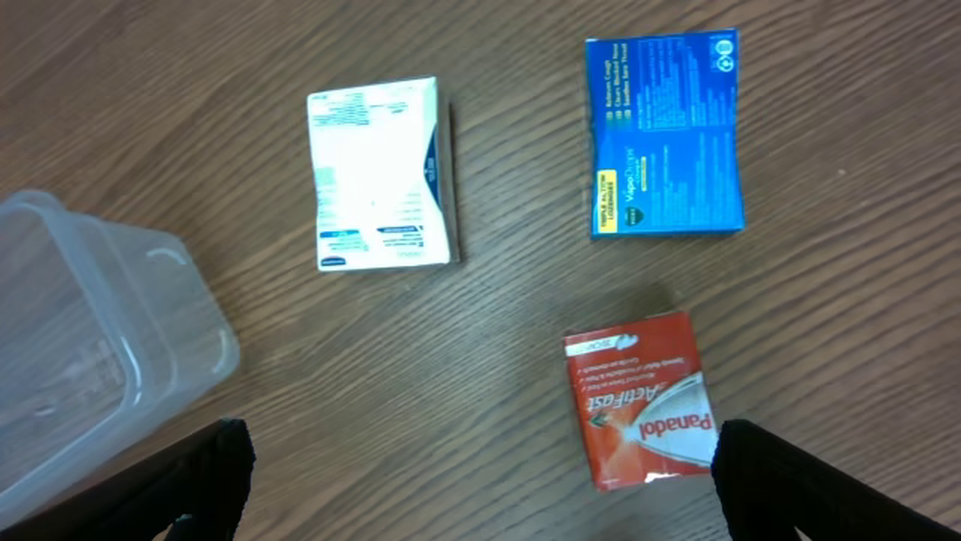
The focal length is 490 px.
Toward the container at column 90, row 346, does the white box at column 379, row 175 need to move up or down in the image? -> down
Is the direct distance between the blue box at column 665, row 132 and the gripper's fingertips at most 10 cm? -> no
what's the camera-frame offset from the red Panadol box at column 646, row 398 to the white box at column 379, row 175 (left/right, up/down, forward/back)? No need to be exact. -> left by 15 cm, up by 13 cm, forward by 2 cm
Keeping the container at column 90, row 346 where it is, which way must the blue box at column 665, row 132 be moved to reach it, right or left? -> left
